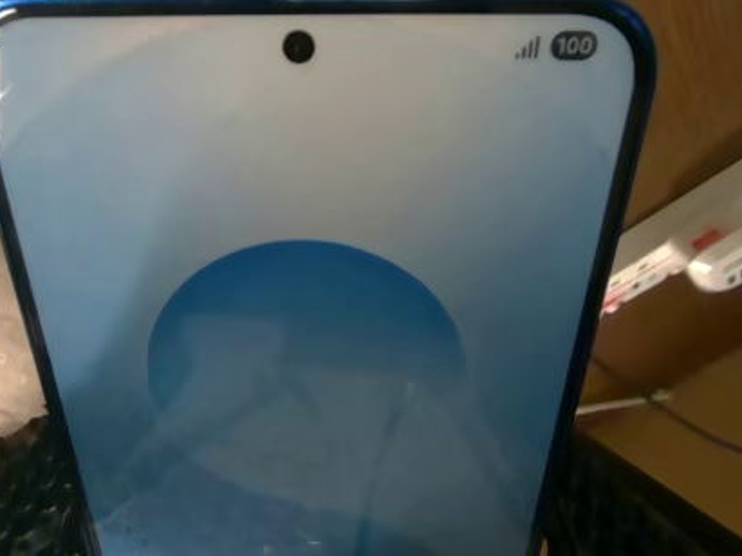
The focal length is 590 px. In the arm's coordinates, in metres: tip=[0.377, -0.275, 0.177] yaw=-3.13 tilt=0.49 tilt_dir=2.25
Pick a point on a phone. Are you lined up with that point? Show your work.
Phone: at (307, 176)
Where the gripper would land: (316, 454)
Error right in the picture ~ 0.003 m
Error up in the picture ~ 0.049 m
Picture right, in the arm's axes = (cos(yaw), sin(yaw)) = (cos(-3.13), sin(-3.13)) = (-1.000, -0.012)
Picture up, in the arm's axes = (-sin(yaw), cos(yaw)) = (0.012, -1.000)
Move = error right * picture right + error up * picture up = 0.003 * (-1.000, -0.012) + 0.049 * (0.012, -1.000) = (-0.002, -0.049) m
Target = tip + move = (0.377, -0.275) + (-0.002, -0.049) = (0.375, -0.324) m
Length of the move = sqrt((-0.002)**2 + (-0.049)**2) = 0.049 m
Lined up (within 0.02 m)? 0.049 >= 0.02, so no
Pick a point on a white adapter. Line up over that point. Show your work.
White adapter: at (701, 237)
Where the gripper would land: (316, 454)
Error right in the picture ~ 0.314 m
Error up in the picture ~ -0.190 m (measured in the arm's xy plane; from this camera angle, the point appears above the landing spot)
Picture right, in the arm's axes = (cos(yaw), sin(yaw)) = (cos(-3.13), sin(-3.13)) = (-1.000, -0.012)
Picture up, in the arm's axes = (-sin(yaw), cos(yaw)) = (0.012, -1.000)
Move = error right * picture right + error up * picture up = 0.314 * (-1.000, -0.012) + (-0.190) * (0.012, -1.000) = (-0.316, 0.186) m
Target = tip + move = (0.377, -0.275) + (-0.316, 0.186) = (0.061, -0.089) m
Length of the move = sqrt((-0.316)**2 + 0.186**2) = 0.367 m
Lined up to begin with (within 0.02 m)? 0.367 >= 0.02, so no
